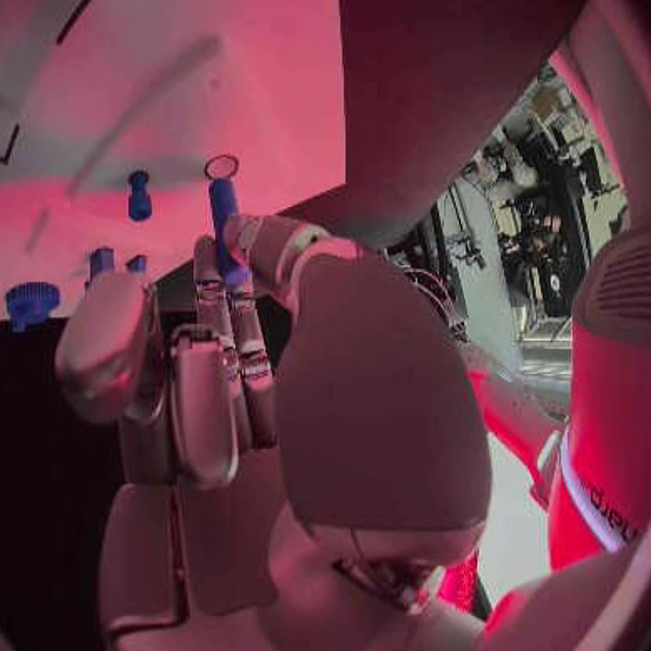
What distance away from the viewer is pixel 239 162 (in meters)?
0.12

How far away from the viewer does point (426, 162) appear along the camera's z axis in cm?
22.5

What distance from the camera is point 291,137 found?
0.13 m

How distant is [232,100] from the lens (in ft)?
0.27

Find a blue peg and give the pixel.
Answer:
(224,212)

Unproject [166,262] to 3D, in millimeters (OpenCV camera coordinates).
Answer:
(-176, -56, 205)

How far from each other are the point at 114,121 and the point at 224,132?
0.193 feet

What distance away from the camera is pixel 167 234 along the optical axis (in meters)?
0.16

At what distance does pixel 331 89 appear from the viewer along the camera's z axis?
0.10m

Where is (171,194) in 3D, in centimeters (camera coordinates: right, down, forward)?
(-10.0, -7.0, 11.5)

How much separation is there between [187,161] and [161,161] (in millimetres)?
16

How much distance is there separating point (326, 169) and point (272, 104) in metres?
0.09

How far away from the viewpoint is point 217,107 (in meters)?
0.08

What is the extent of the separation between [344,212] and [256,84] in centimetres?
22.5

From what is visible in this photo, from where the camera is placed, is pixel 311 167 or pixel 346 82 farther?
pixel 311 167

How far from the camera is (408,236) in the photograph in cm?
58.8

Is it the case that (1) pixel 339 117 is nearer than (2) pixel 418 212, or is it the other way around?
(1) pixel 339 117
